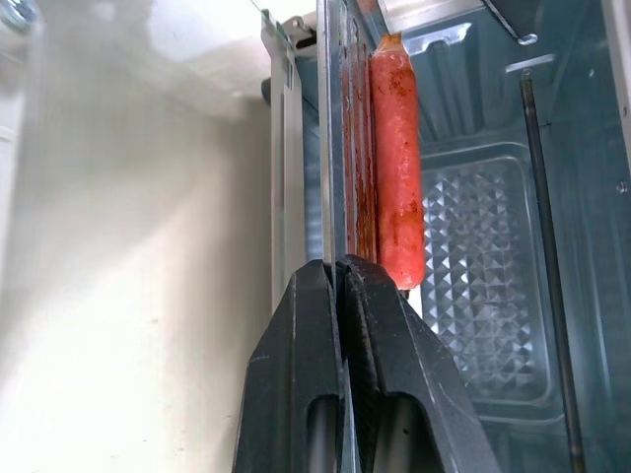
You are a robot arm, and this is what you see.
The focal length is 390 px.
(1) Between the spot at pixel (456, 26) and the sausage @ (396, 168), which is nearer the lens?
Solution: The sausage @ (396, 168)
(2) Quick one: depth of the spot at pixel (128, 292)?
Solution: 15.9cm
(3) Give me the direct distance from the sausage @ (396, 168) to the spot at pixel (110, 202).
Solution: 11.4cm
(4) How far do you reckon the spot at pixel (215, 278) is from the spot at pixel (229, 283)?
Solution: 1.1cm
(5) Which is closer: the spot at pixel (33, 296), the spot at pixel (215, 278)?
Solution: The spot at pixel (33, 296)
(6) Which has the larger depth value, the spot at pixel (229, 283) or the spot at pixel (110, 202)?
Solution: The spot at pixel (229, 283)
